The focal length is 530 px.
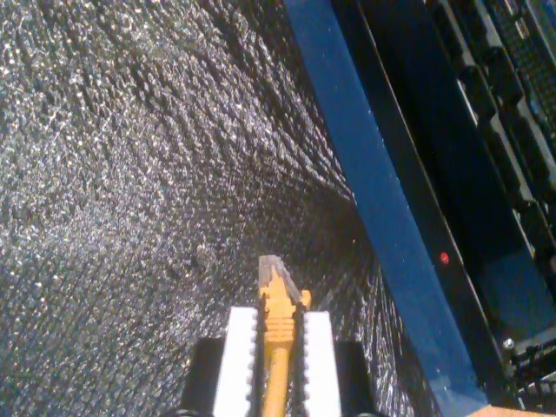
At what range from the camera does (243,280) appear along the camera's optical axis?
1.410ft

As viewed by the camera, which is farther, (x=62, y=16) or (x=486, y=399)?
(x=486, y=399)

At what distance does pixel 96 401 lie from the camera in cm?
37.6

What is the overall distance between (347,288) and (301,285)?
0.042 m

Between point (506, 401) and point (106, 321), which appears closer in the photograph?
point (106, 321)

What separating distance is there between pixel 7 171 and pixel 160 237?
120mm

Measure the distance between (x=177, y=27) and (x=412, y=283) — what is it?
32.1 centimetres

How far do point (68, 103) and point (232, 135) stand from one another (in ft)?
0.432

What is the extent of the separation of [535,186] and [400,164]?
169 mm

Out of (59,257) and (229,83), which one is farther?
(229,83)

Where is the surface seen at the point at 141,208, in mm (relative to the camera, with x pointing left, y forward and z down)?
(113, 419, 1)

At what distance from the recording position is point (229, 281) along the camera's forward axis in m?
0.426

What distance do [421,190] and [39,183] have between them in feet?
1.103

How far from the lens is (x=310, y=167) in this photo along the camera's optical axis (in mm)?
474

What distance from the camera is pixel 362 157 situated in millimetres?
535

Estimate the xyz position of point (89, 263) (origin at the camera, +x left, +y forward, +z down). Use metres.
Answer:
(0.146, 0.397, 0.043)

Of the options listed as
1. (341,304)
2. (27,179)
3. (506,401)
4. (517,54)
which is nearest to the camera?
(517,54)

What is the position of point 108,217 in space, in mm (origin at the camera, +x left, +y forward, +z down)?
(136, 409, 8)

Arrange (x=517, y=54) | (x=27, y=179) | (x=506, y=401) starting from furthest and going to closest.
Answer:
(x=506, y=401)
(x=27, y=179)
(x=517, y=54)

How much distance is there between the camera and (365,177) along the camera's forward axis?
1.742 feet

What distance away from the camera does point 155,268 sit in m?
0.412

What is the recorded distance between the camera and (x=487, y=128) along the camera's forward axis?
1.327 ft

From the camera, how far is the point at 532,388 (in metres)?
0.461
